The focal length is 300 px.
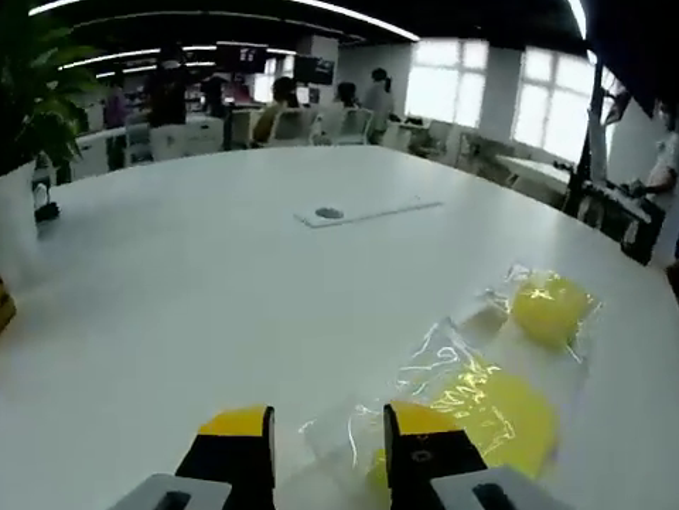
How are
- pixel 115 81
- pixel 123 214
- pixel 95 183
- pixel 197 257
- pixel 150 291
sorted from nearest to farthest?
pixel 150 291 → pixel 197 257 → pixel 123 214 → pixel 95 183 → pixel 115 81

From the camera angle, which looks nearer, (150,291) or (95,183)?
(150,291)

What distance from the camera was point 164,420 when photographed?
0.13 meters

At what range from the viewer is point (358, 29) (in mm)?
4802

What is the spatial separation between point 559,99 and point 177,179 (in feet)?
17.10

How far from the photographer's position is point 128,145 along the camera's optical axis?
2129 mm

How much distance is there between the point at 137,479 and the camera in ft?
0.31

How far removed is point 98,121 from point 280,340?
549.6 cm

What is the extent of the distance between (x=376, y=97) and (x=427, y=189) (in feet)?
10.61

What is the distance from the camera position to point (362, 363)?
19.6cm

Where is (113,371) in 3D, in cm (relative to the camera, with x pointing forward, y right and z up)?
(15.2, -15.6, -7.9)

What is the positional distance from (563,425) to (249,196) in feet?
1.67

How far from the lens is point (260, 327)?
216 millimetres

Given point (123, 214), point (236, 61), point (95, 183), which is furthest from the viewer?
point (236, 61)

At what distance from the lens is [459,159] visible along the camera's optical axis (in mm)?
4739

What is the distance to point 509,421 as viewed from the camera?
0.366 ft

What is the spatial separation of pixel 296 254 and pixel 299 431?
0.664ft

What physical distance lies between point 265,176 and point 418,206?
1.041 ft

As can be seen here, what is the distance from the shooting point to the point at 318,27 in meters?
4.69

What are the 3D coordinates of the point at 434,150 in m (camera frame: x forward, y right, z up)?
(4.545, 1.569, 1.709)

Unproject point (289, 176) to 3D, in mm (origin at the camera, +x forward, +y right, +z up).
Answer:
(613, -105, 166)

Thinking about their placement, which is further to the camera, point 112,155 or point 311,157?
point 112,155

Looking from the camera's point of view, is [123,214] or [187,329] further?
[123,214]
